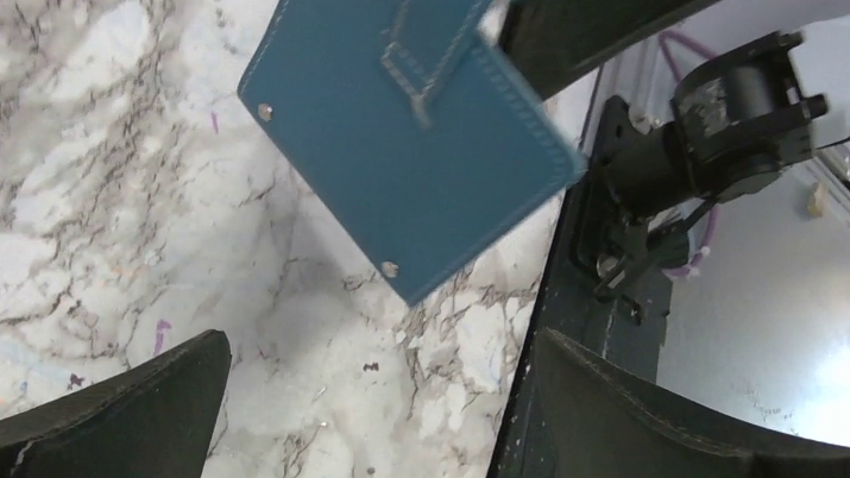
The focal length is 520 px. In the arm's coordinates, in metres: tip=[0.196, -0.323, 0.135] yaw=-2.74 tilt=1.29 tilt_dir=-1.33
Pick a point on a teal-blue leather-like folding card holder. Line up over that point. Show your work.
Teal-blue leather-like folding card holder: pixel (395, 107)
Where the gripper would land: (264, 398)
Error right in the image: about -0.009 m, ignoring height (the point only appears right of the landing spot because of the viewpoint)
Error up in the image: about 0.063 m
Image right, in the arm's axes = (cos(yaw), sin(yaw)) = (cos(-2.74), sin(-2.74)) = (-0.920, -0.391)
Image up, in the arm's axes = (-sin(yaw), cos(yaw)) = (0.391, -0.920)
Move = error right * image right + error up * image up = -0.009 * (-0.920, -0.391) + 0.063 * (0.391, -0.920) = (0.033, -0.054) m
New position = tip + move = (0.196, -0.323) + (0.033, -0.054) = (0.229, -0.377) m
Distance to move = sqrt(0.033^2 + (-0.054)^2) = 0.063 m
Lined up already (within 0.02 m)? 0.063 >= 0.02, so no
